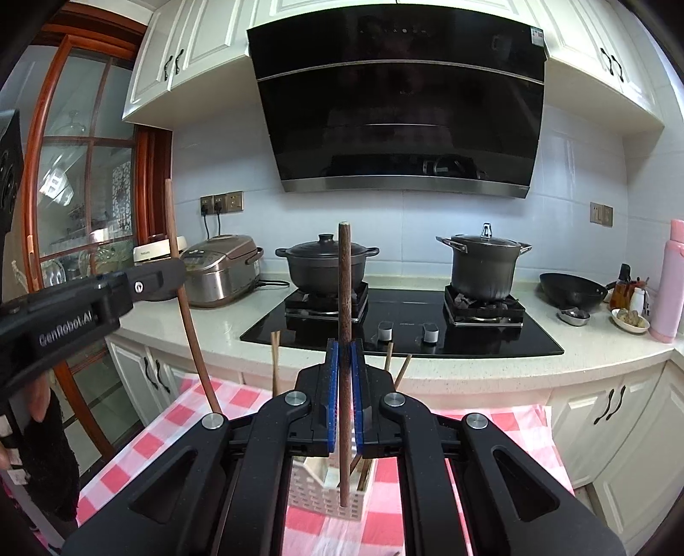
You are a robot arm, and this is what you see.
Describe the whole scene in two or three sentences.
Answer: This is a kitchen with white cabinets, a pale countertop and a large black range hood above a black two-burner stove with a lidded pot on each burner. In front is a table with a pink-and-white checked cloth and a white perforated basket holding wooden sticks. Black gripper fingers reach in from the bottom, and another black device labelled GenRobot is at the left.
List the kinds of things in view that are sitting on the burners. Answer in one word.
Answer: Pots
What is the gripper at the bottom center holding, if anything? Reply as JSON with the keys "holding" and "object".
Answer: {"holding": true, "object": "dark brown wooden stick"}
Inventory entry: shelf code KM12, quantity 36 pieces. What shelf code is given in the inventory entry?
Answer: The shelf code is KM12.
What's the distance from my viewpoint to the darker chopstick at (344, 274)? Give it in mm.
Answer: approximately 120 millimeters
